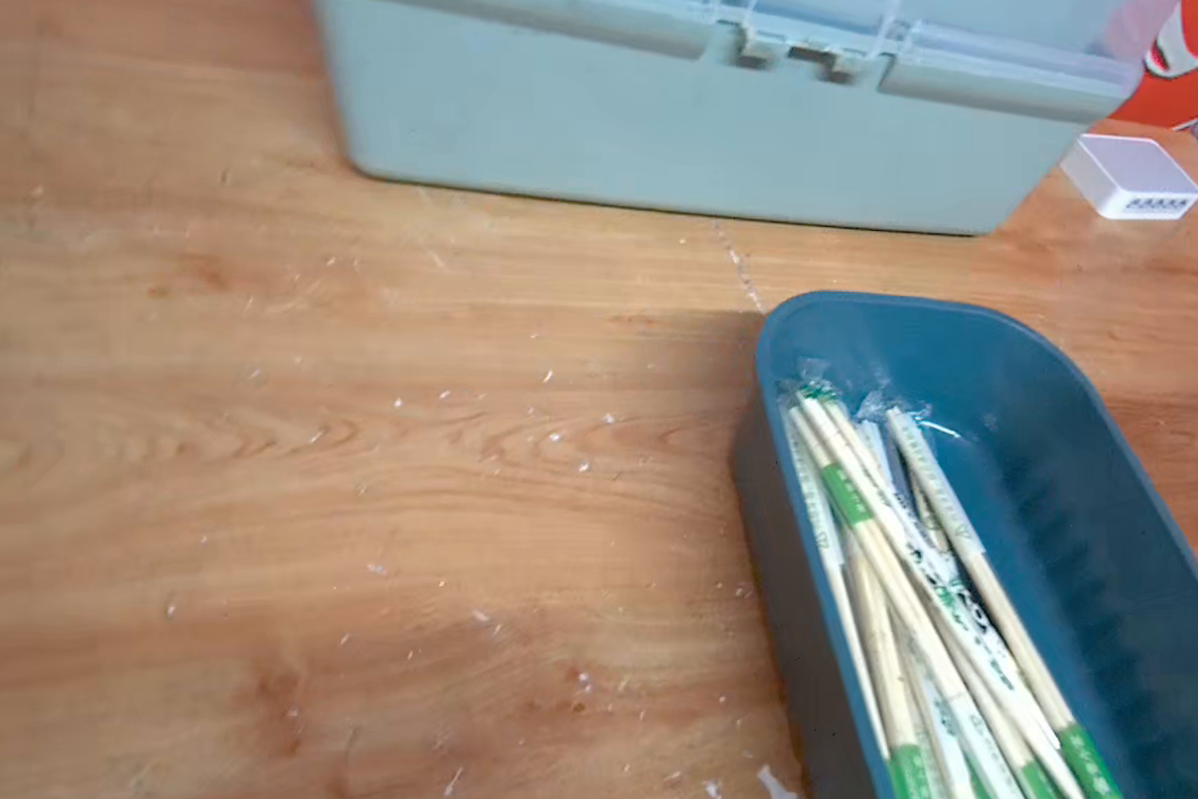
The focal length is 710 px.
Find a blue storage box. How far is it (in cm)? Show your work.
Position in the image: (798, 53)
Edges: (328, 58), (1139, 58)
Size in the image = 1139 - 328 = 811 px
Actual size ~ 38.9 cm
Depth = focal length * actual size / size in the image = 710 * 38.9 / 811 = 34.1 cm
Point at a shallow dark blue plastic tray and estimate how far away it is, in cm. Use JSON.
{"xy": [1092, 555], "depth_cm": 30.5}
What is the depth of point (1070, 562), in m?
0.313
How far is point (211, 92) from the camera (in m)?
0.345
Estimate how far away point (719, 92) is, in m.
0.326
